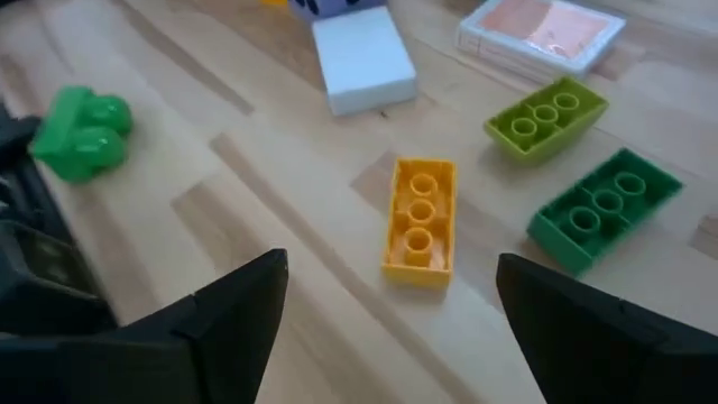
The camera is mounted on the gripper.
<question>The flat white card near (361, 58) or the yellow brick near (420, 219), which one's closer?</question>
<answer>the yellow brick</answer>
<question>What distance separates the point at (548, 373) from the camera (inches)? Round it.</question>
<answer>3 in</answer>
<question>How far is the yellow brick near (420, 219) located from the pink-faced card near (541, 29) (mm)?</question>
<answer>172 mm</answer>
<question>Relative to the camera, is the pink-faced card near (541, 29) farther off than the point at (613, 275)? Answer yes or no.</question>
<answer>yes</answer>
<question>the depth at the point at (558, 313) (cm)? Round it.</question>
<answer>8 cm</answer>
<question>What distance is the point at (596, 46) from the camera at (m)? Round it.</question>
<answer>0.23 m</answer>
